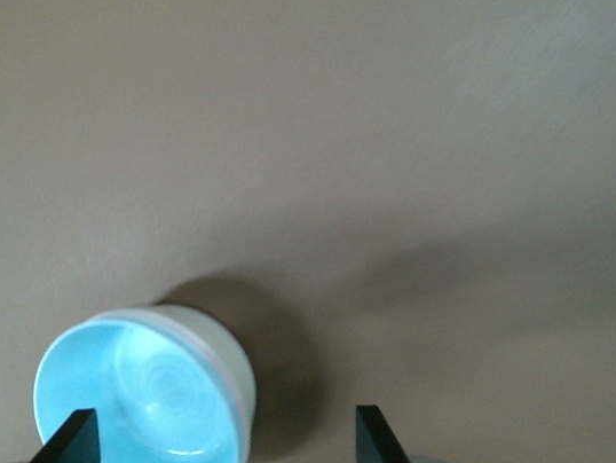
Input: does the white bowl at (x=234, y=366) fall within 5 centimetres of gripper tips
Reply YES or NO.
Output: NO
